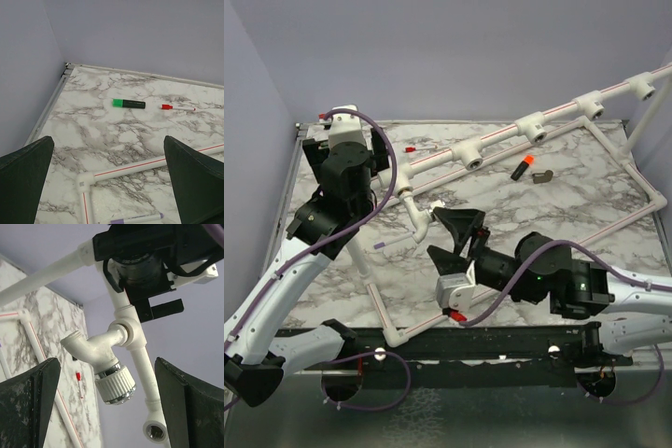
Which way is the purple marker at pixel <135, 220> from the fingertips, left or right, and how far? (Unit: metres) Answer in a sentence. Measured sideways from the fingers, the position of the purple marker at pixel <135, 220> is 0.050 m right.
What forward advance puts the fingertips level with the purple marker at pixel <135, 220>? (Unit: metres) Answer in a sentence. The gripper's remaining advance to be level with the purple marker at pixel <135, 220> is 0.011 m.
